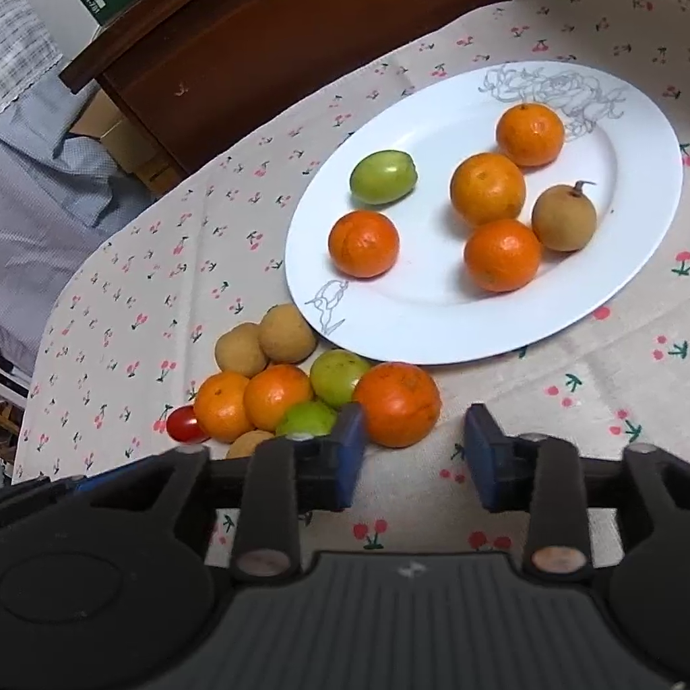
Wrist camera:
**Question:** how wide would u say the green fruit near x=385, y=176 is
[inches]
**Answer:** Approximately 1.4 inches.

**Question:** Which of the cherry tomato near x=182, y=426 and the orange near x=400, y=395 is the camera farther from?
**Answer:** The cherry tomato.

**Question:** What's the range from the camera to the white plate, in inches?
**Answer:** Approximately 8.2 inches.

**Question:** What depth does the camera see the green fruit near x=385, y=176 at, in inches?
**Answer:** Approximately 9.9 inches.

